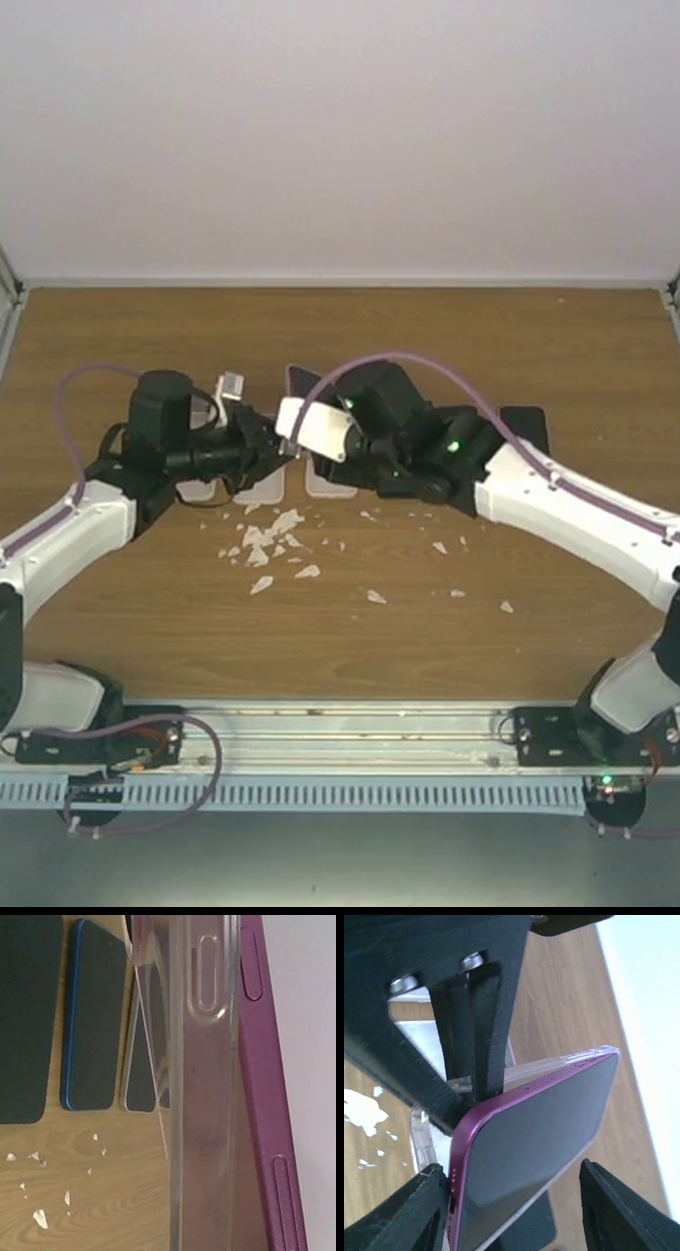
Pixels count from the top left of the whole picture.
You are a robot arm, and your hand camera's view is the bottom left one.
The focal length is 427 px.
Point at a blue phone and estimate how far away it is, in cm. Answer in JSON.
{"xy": [94, 1011], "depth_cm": 34.1}
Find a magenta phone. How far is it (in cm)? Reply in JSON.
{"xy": [267, 1094], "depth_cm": 8.5}
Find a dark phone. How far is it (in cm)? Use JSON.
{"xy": [6, 1007], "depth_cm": 25.6}
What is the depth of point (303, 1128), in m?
0.723
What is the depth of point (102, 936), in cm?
33.7
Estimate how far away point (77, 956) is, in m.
0.313
